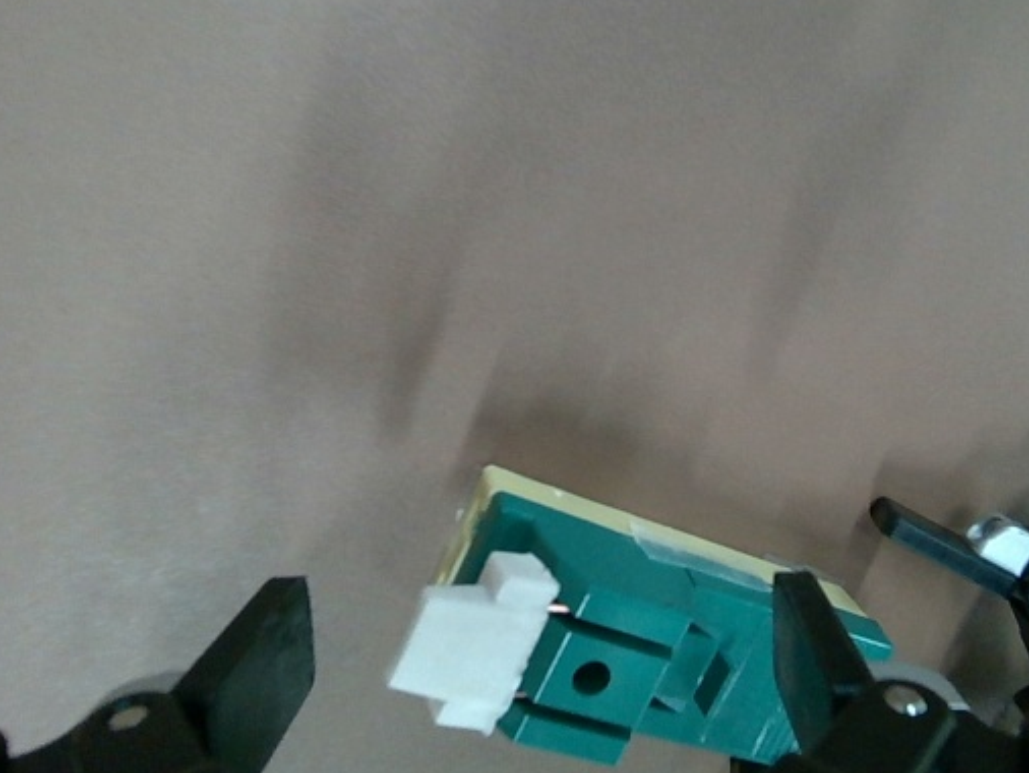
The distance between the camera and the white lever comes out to six inches.
